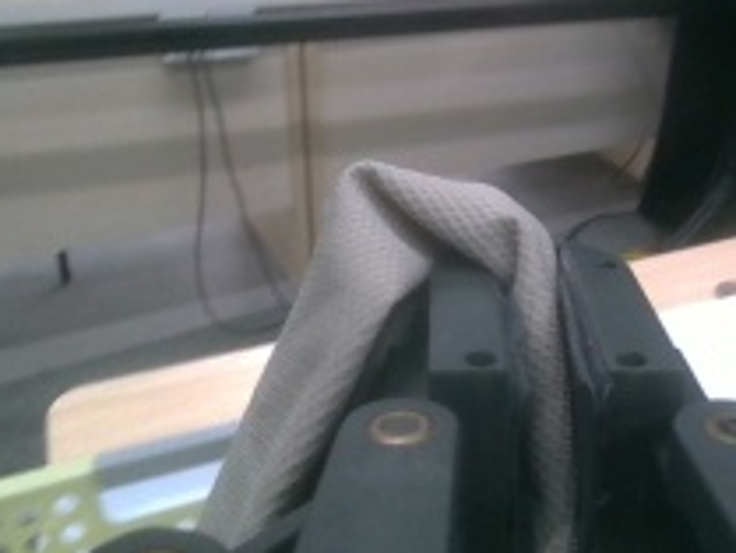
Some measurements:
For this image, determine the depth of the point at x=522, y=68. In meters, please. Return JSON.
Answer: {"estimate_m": 1.71}
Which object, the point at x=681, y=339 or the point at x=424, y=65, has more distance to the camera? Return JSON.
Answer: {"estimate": "point at x=424, y=65"}
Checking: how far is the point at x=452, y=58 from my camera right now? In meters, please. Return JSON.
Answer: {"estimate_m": 1.63}
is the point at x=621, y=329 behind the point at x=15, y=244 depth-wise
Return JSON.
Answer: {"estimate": false}
